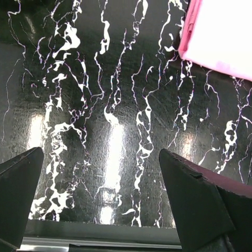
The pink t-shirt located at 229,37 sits 12 inches from the camera.
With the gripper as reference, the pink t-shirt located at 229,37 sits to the right.
